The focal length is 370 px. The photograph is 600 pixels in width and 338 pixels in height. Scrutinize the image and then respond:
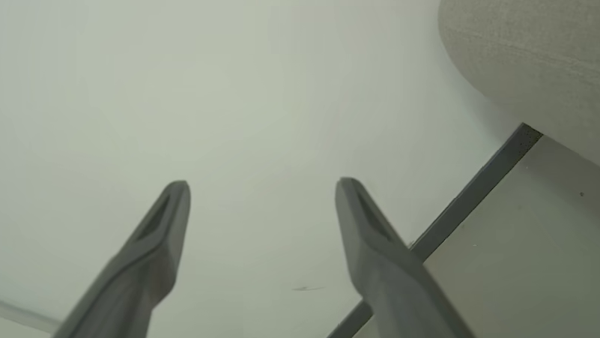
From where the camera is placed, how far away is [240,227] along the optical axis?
2.236ft

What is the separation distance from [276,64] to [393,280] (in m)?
0.502

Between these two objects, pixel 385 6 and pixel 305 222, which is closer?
pixel 385 6

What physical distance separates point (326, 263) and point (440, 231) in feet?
0.737

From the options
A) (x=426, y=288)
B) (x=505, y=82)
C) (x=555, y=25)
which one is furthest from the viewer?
(x=505, y=82)

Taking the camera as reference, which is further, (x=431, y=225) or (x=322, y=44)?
(x=431, y=225)

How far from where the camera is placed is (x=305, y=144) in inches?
24.18

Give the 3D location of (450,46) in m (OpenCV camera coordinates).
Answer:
(0.174, -0.143, 0.460)

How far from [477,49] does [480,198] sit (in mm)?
402

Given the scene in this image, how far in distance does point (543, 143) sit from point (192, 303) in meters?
0.719

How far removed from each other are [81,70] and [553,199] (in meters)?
0.741

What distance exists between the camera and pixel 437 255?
29.85 inches

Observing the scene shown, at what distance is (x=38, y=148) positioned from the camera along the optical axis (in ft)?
1.811

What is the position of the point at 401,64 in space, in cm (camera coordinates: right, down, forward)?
(14.8, -15.4, 57.3)

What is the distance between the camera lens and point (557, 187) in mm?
616

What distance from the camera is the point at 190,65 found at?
525 millimetres

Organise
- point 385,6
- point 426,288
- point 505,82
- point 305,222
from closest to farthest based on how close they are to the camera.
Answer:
point 426,288 → point 505,82 → point 385,6 → point 305,222

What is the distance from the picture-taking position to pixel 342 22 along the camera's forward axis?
1.734 feet

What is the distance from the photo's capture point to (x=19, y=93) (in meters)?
0.504

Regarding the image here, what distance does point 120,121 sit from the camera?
55.1 centimetres

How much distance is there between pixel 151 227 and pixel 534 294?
2.081 feet

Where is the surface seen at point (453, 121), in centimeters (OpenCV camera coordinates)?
(24.4, -7.7, 63.3)

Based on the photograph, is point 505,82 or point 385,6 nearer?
point 505,82
